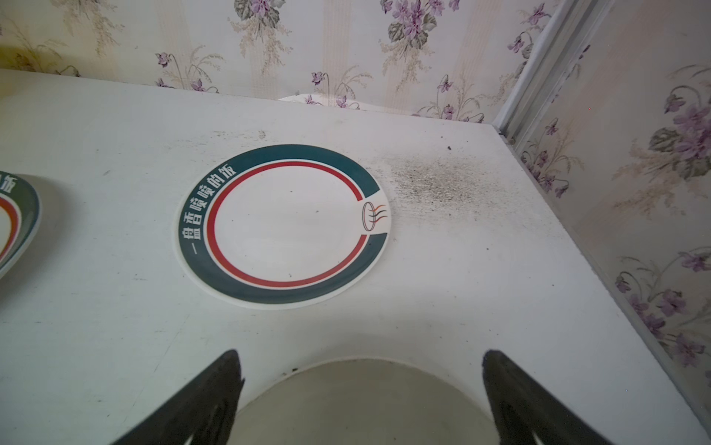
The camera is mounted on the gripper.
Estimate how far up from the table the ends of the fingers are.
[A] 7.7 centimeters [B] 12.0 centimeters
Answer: A
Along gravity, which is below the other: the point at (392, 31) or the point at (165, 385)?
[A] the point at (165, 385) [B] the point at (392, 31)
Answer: A
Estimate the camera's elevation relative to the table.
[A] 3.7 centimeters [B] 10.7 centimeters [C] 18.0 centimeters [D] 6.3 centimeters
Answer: C
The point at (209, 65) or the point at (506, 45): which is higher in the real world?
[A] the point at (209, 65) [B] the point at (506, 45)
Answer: B
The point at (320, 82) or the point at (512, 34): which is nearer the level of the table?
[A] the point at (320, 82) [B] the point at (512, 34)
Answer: A
